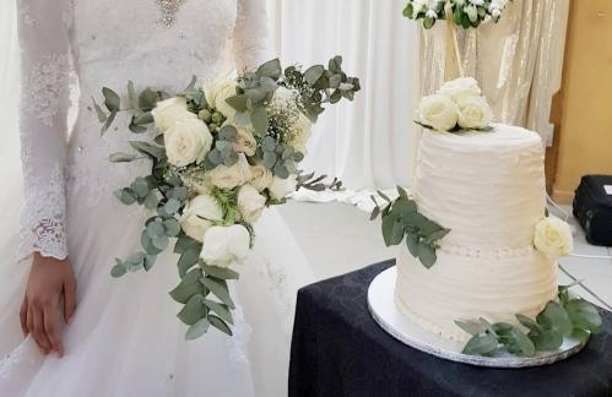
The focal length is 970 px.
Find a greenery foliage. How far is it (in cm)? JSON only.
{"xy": [535, 328], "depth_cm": 133.9}
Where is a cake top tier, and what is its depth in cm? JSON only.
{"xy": [482, 186], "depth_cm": 131.3}
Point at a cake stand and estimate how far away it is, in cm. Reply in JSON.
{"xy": [442, 344], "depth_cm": 135.8}
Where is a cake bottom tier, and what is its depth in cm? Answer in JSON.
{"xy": [474, 288], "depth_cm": 134.5}
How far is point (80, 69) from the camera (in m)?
1.54
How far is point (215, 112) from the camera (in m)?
1.31
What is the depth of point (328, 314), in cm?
151.1
